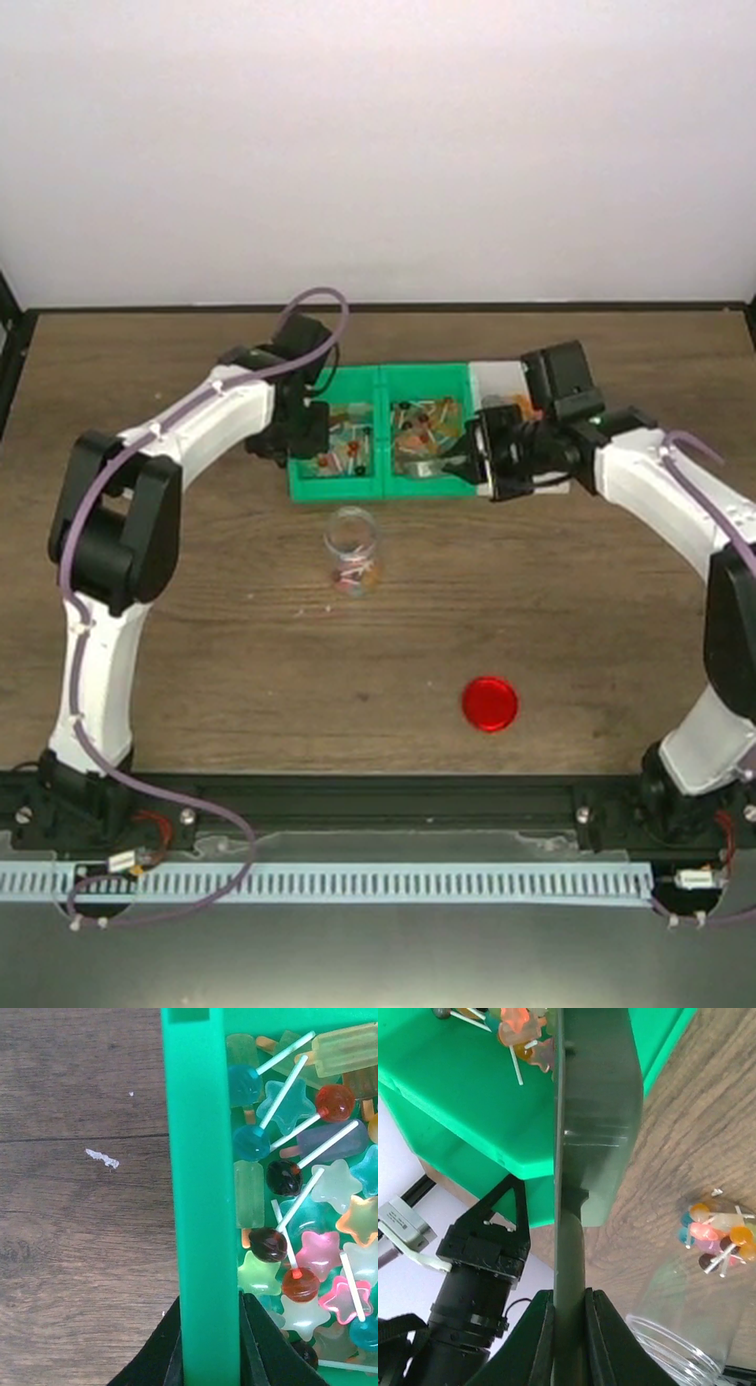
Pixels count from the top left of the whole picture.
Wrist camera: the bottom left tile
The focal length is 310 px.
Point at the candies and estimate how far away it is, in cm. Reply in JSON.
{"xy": [337, 1189], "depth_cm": 12.3}
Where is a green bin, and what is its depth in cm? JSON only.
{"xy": [199, 1165], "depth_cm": 5.6}
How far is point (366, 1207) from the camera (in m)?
0.12
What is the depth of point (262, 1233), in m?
0.12
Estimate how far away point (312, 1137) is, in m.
0.12
